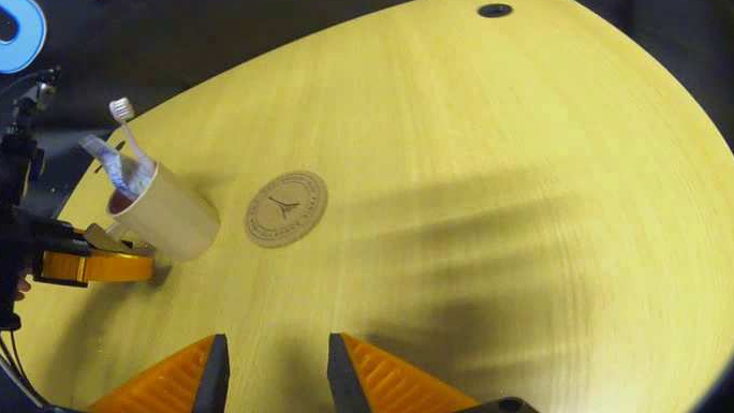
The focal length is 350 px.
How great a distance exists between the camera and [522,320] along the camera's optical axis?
189 millimetres

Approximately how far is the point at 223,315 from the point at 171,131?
0.479 m

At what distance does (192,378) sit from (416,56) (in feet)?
1.445

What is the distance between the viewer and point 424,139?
31.6 centimetres

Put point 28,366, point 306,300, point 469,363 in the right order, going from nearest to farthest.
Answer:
point 469,363
point 306,300
point 28,366

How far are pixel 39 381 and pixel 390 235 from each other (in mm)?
550

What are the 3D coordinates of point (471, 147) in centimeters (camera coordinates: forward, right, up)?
(28.9, 9.4, 5.5)

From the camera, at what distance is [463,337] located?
198mm

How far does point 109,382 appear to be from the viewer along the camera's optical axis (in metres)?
0.246

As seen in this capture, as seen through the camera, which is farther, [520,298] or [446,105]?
[446,105]

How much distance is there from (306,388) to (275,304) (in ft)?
0.279

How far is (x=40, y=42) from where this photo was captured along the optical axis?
1.278 ft

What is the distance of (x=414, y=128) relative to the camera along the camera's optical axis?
0.331 meters

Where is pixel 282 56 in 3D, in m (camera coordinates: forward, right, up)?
(0.578, -0.142, 0.321)

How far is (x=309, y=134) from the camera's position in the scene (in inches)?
15.35

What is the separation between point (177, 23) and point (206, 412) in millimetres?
675

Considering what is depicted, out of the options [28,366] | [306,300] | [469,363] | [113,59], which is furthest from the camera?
[113,59]

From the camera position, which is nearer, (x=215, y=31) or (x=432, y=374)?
(x=432, y=374)

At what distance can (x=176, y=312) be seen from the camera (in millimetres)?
287

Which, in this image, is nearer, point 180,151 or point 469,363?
point 469,363

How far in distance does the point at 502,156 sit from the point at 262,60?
535mm

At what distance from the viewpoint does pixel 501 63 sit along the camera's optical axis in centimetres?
33.6

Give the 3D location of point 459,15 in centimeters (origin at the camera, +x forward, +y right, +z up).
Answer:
(42.8, 16.1, 30.6)
